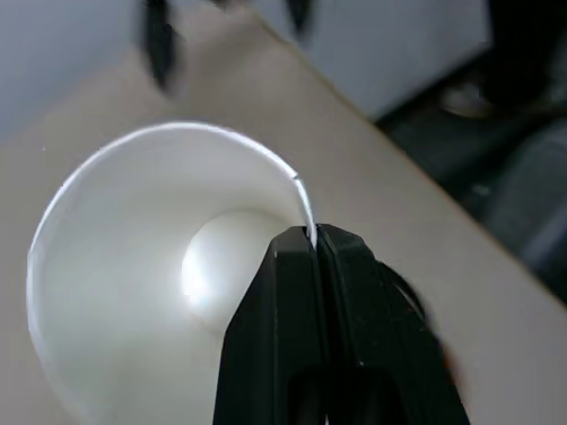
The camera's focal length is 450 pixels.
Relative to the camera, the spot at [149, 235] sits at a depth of 14 centimetres.
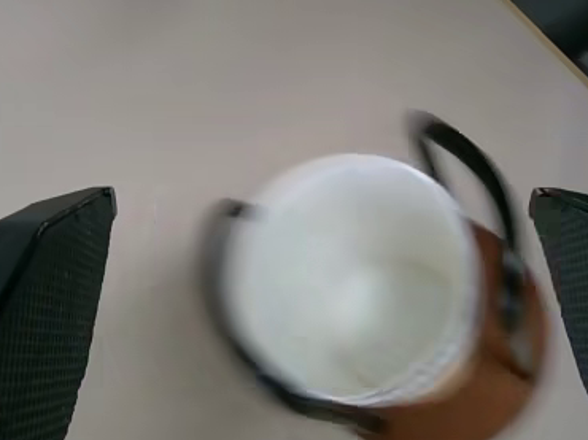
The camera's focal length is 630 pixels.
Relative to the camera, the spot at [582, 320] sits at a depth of 9 centimetres.
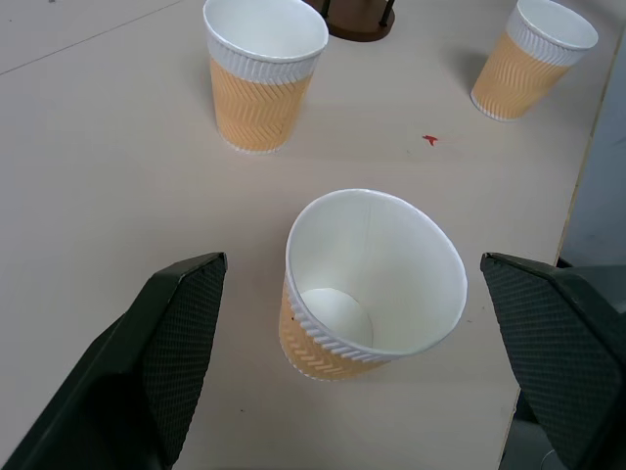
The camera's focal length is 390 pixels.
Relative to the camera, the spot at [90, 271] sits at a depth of 21 centimetres.
